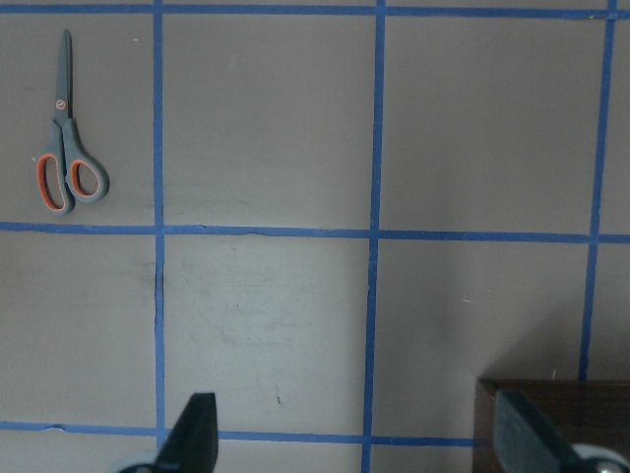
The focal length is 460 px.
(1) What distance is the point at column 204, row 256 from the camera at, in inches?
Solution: 20.3 in
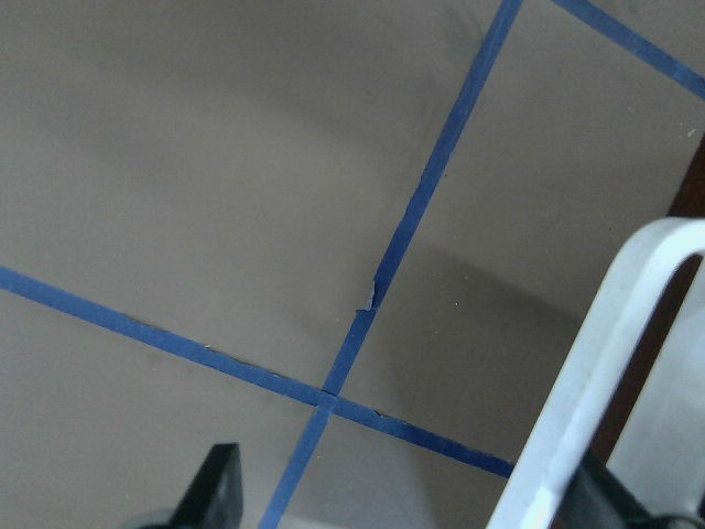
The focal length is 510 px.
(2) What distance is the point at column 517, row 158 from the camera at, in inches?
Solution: 10.7 in
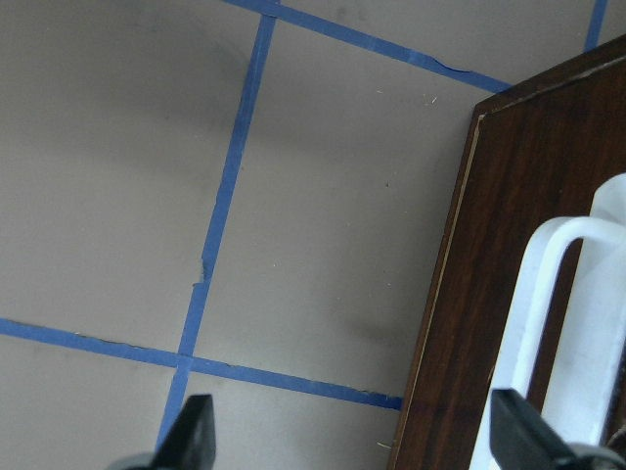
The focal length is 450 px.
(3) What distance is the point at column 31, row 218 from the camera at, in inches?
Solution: 11.2 in
